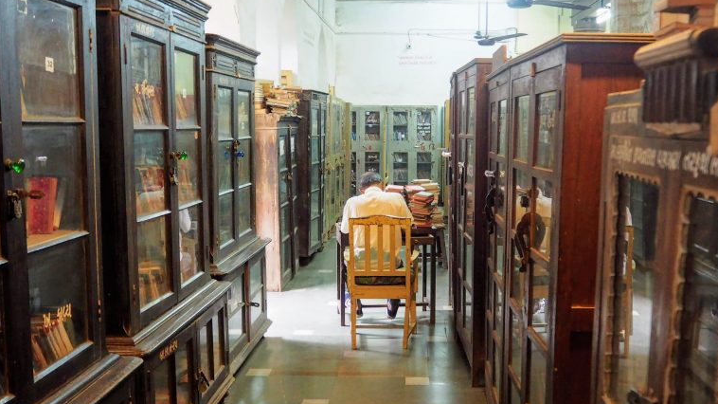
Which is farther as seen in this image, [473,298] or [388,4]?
[388,4]

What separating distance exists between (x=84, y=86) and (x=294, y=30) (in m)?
7.28

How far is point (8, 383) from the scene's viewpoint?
2242 millimetres

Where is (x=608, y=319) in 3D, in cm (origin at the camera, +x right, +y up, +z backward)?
(63, -30, -172)

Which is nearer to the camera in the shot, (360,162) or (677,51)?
(677,51)

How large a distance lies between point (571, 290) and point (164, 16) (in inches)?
95.2

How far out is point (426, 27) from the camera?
1456cm

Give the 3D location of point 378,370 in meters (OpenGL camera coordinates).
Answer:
(0.14, -1.23, -5.04)

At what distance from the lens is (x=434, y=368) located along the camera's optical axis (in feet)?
16.6

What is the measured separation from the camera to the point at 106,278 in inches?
125

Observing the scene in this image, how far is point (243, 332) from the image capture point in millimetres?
5269

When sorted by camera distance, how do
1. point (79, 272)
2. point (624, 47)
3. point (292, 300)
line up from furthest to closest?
point (292, 300), point (79, 272), point (624, 47)

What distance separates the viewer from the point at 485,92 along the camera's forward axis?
4.23m

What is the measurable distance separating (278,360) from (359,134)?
27.3 feet

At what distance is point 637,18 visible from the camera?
28.4 ft

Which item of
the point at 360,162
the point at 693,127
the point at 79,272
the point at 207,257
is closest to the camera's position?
the point at 693,127

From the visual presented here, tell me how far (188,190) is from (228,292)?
0.96 m

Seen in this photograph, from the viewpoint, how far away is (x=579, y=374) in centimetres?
231

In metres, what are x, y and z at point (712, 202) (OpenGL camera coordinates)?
(0.68, 0.00, -1.29)

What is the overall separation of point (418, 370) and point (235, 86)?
8.04ft

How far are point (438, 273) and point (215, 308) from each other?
428 cm

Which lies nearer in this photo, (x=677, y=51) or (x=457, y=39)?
(x=677, y=51)

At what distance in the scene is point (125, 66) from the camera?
122 inches
